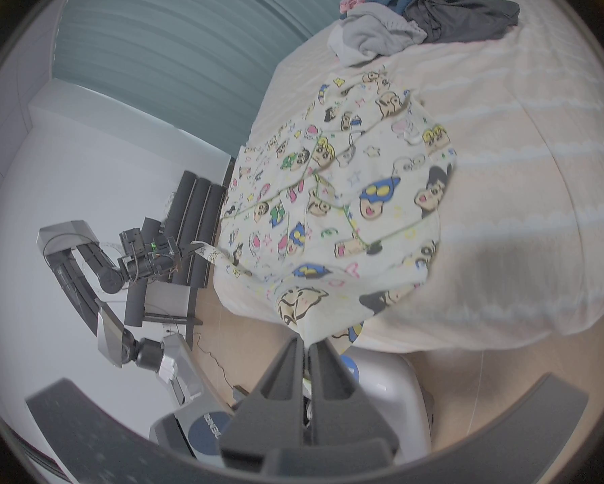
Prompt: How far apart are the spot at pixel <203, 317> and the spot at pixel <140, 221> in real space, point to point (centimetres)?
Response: Straight line: 112.6 cm.

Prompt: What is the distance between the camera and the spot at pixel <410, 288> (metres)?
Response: Approximately 0.139 m.

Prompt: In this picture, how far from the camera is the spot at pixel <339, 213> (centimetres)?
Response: The depth is 22.2 cm.

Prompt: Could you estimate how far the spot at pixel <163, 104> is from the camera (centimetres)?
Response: Roughly 121.2 cm.

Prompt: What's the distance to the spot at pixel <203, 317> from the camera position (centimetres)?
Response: The spot at pixel <203, 317> sits about 153.1 cm away.

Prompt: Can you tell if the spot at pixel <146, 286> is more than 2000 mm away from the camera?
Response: no

